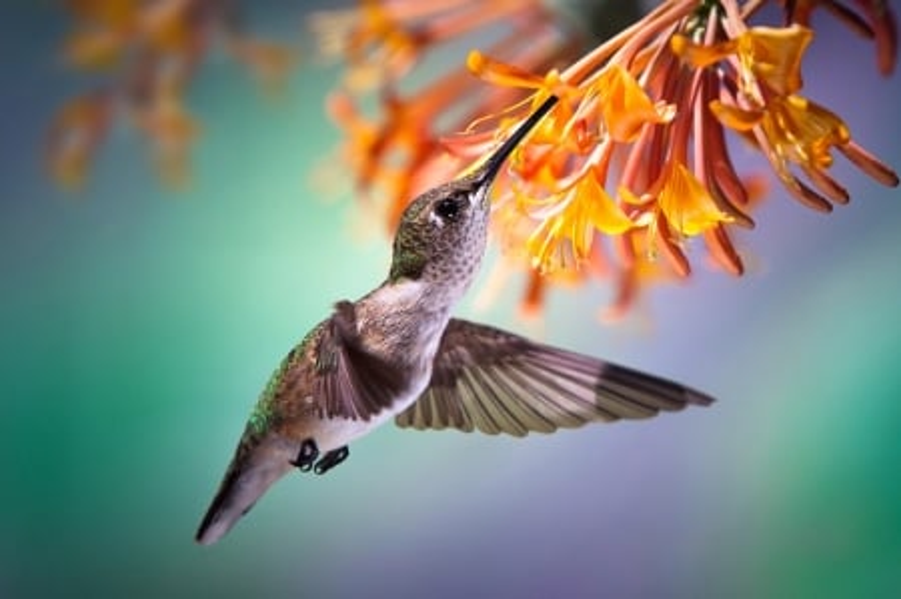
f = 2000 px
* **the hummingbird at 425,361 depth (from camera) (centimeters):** 30.4
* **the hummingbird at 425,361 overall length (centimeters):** 8.1
